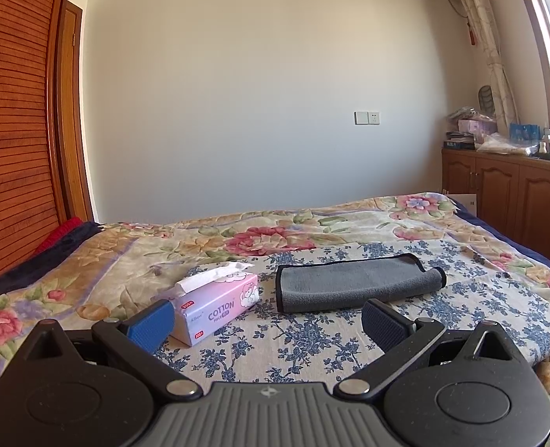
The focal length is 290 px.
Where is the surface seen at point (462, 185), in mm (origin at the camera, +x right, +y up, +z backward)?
(1194, 249, -1569)

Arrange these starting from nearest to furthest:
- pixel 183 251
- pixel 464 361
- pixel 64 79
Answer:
pixel 464 361 < pixel 183 251 < pixel 64 79

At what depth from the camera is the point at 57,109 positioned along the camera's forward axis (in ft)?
2.418

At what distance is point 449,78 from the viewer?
1618 millimetres

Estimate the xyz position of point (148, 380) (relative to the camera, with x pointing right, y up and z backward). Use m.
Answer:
(-0.031, -0.039, -0.060)

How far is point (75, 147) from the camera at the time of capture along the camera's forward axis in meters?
1.529

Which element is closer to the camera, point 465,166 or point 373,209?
point 373,209

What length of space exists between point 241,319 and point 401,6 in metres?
2.188

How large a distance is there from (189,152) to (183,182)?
19.6 centimetres

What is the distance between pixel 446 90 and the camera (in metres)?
1.641

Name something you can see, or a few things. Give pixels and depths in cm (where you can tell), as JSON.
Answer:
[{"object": "blue-flowered cloth", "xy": [306, 339], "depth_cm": 36.3}, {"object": "dark hem", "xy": [353, 261], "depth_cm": 59.2}, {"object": "pink tissue box", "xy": [216, 304], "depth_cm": 38.9}, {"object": "slatted wooden wall", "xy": [1, 159]}]

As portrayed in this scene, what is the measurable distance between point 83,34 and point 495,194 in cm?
283.8

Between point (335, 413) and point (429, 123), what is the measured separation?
2086 mm

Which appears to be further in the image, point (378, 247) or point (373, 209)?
point (373, 209)

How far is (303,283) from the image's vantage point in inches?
19.90

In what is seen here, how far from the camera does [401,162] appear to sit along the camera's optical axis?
1779mm

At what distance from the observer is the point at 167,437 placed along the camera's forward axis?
41 millimetres

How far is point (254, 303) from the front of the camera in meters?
0.461
